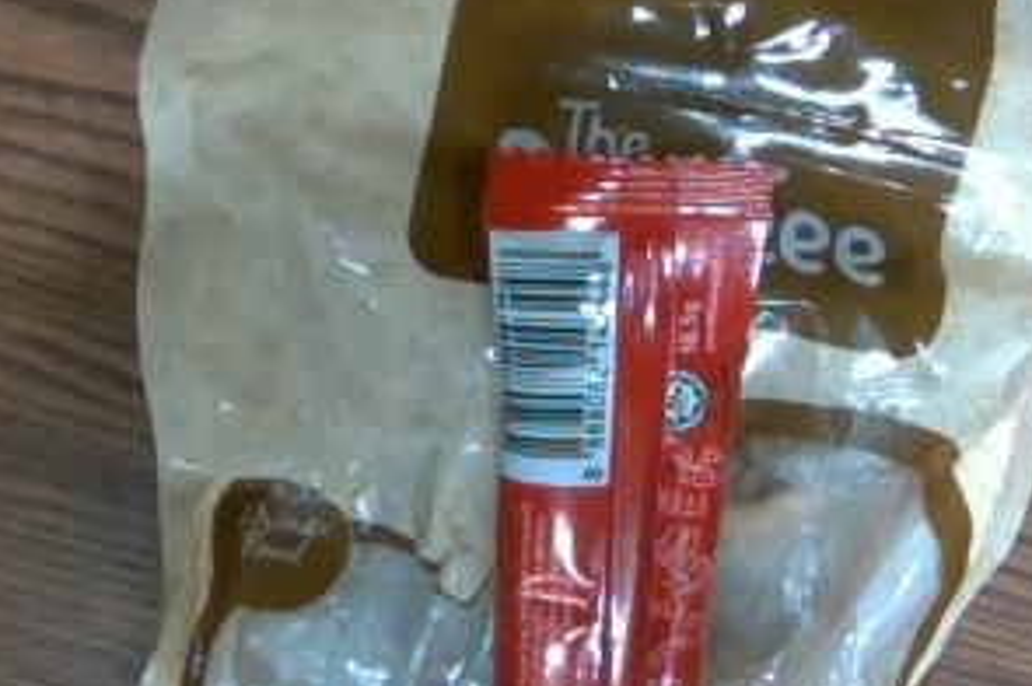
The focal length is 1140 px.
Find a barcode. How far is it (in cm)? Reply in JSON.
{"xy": [554, 264], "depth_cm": 13.8}
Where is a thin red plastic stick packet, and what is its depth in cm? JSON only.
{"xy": [624, 236], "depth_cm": 13.7}
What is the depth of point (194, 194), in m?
0.163
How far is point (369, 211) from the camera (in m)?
0.152
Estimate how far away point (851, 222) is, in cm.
14.7
